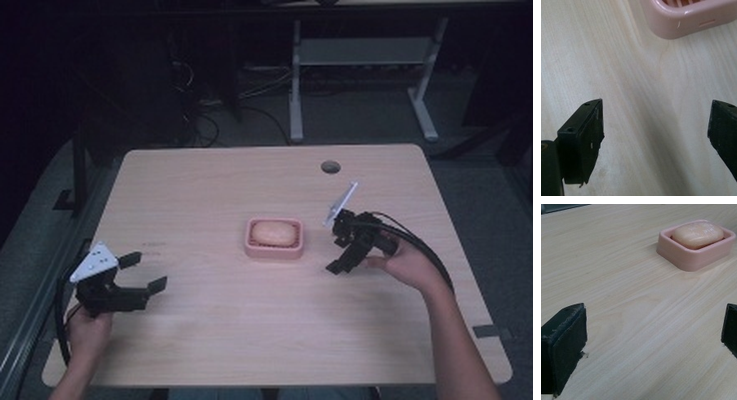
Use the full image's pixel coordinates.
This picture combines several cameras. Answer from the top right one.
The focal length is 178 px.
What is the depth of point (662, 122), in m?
0.148
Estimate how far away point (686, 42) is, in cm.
15.3
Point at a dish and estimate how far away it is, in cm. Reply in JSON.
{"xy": [694, 16], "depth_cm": 12.4}
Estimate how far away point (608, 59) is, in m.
0.155
